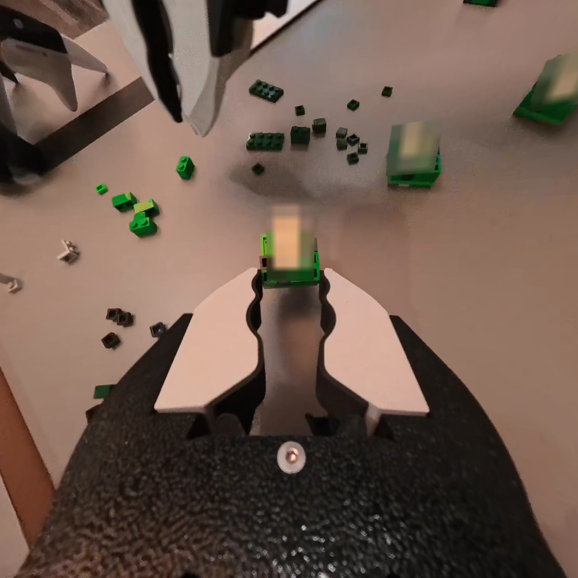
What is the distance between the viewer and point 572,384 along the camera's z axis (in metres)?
0.14

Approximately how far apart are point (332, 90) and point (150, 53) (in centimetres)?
16.6

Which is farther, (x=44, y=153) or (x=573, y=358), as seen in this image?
(x=44, y=153)

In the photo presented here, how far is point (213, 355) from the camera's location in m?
0.08

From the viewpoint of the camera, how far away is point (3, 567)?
0.378ft

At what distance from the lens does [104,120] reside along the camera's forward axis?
25.1 cm

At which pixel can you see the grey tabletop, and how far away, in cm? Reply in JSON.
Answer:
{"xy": [438, 281], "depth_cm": 16.2}

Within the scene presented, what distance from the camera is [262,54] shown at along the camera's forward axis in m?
0.26

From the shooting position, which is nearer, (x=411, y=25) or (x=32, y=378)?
(x=32, y=378)

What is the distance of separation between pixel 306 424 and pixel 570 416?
14.1cm

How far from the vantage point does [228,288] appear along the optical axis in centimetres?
10.9

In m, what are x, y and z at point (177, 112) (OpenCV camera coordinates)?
(-0.076, -0.120, 0.165)

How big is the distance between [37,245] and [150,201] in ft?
0.34

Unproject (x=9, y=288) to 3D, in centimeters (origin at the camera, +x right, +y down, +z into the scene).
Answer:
(-21.6, -0.1, 18.8)

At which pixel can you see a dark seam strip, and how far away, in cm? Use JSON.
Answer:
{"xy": [94, 122], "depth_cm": 25.1}

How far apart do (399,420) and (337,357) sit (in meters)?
0.02

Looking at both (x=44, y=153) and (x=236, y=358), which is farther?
(x=44, y=153)

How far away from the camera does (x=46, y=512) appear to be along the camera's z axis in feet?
0.43

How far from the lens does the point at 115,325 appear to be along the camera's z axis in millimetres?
173
